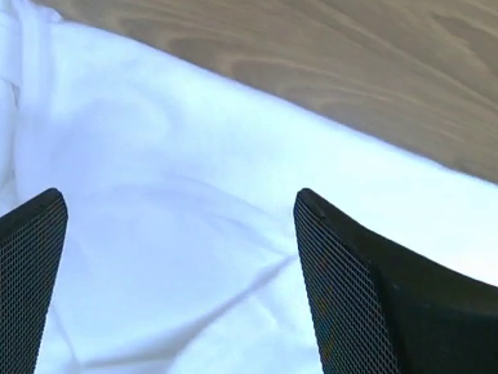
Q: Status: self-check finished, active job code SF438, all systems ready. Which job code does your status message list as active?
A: Job code SF438.
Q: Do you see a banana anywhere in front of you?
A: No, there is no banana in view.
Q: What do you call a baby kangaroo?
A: A baby kangaroo is called a joey.
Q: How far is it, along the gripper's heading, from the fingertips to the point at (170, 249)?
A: 4.2 cm.
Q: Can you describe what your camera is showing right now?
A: A piece of white fabric with some folds and wrinkles is spread over a brown wood-grain surface. My two dark, textured gripper fingers reach in from the lower left and lower right.
